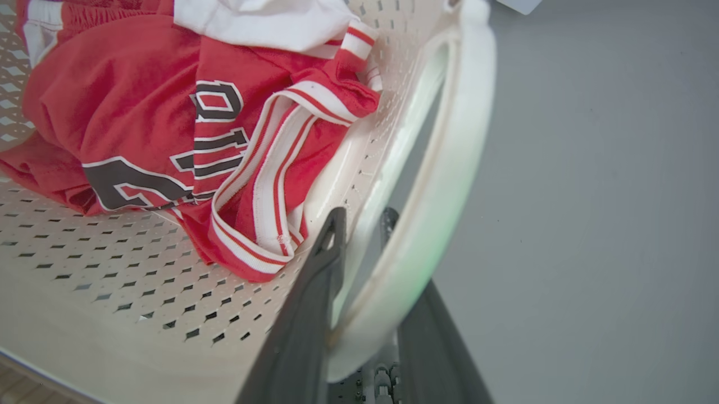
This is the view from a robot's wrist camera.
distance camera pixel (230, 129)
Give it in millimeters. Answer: ~195 mm
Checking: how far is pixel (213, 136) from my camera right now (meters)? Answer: ~0.190 m
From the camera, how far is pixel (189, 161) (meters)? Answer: ~0.197 m
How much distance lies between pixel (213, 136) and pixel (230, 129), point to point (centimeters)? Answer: ~1.2 cm
